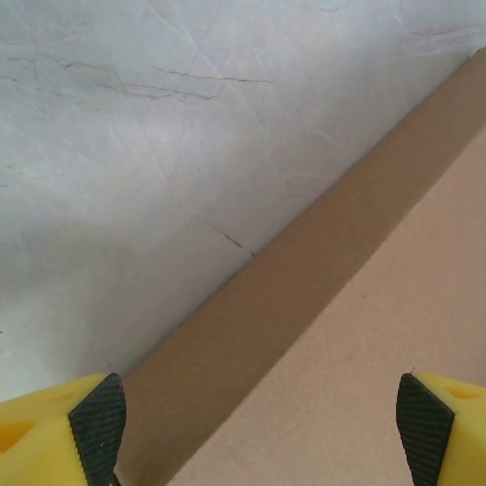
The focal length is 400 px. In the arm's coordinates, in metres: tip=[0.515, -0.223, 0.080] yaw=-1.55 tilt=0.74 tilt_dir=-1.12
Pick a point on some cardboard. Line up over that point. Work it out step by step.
Cardboard: at (429, 263)
Going straight down, the gripper lands at: (178, 343)
Offset right in the picture ~ 0.090 m
Offset up in the picture ~ 0.016 m
Picture right, in the arm's axes = (cos(yaw), sin(yaw)) = (cos(-1.55), sin(-1.55)) = (0.021, -1.000)
Picture up, in the arm's axes = (-sin(yaw), cos(yaw)) = (1.000, 0.021)
Move = offset right * picture right + offset up * picture up = 0.090 * (0.021, -1.000) + 0.016 * (1.000, 0.021) = (0.018, -0.090) m
Target = tip + move = (0.515, -0.223) + (0.018, -0.090) = (0.533, -0.313) m
Length of the move = sqrt(0.018**2 + (-0.090)**2) = 0.092 m
Lined up already (within 0.02 m)? 0.092 >= 0.02, so no
